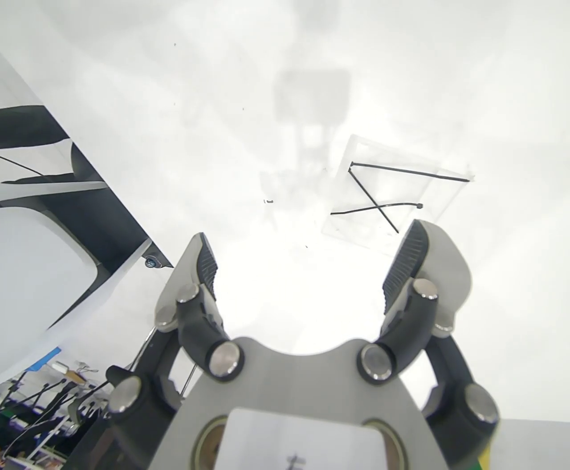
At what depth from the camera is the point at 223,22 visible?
0.168 m

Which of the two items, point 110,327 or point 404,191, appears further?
point 110,327

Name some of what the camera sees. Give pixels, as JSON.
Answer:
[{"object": "zip tie", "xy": [409, 172]}, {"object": "clear tray", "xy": [428, 193]}]

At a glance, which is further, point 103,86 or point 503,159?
point 103,86

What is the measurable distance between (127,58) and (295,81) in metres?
0.166

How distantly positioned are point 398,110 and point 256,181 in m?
0.156

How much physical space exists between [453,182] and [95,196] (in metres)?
0.749

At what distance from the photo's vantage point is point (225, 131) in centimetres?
20.8

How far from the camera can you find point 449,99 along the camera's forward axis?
16.6cm

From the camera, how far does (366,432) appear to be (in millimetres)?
46

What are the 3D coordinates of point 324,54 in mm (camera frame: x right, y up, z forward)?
(19, 138, 166)

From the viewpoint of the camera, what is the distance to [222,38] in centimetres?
17.2

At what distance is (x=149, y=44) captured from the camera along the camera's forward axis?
0.183 meters

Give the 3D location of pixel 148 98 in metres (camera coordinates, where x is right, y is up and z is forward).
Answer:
(-0.160, 0.126, 0.206)

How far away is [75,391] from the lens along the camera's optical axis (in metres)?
2.742

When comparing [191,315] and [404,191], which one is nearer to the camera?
[191,315]

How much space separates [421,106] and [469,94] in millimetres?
35

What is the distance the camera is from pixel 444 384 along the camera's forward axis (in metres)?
0.065
